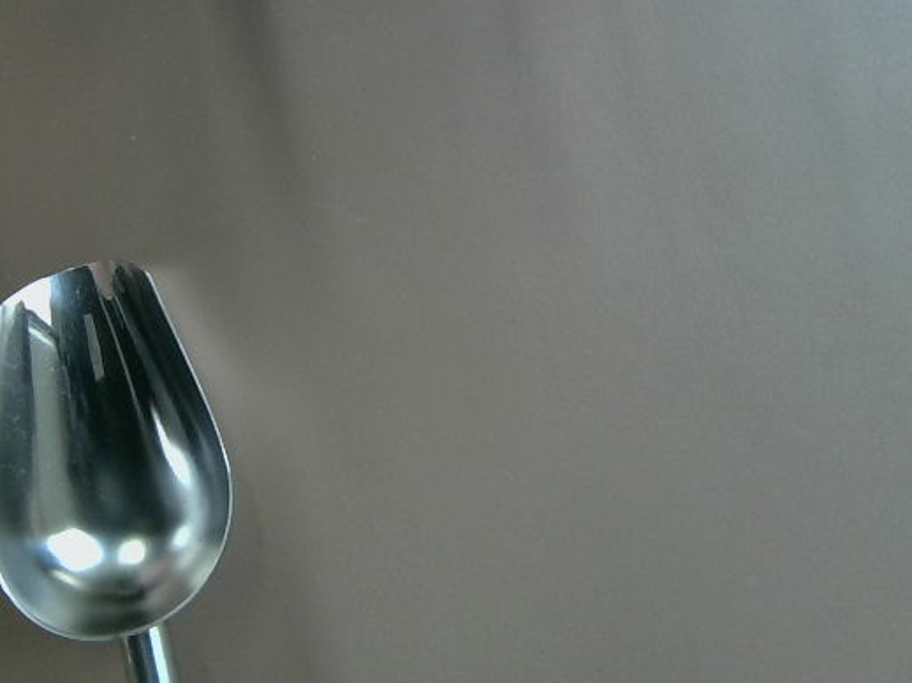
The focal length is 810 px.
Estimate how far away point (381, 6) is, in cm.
35.9
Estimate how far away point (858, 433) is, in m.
0.351
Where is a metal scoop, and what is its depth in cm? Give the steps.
Position in the image: (106, 467)
Endpoints: (106, 263), (106, 638)
Apparent size = 638 - 263 = 375 px
True size ≈ 14.7 cm
Depth = focal length * true size / apparent size = 810 * 14.7 / 375 = 31.8 cm
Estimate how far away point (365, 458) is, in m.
0.352
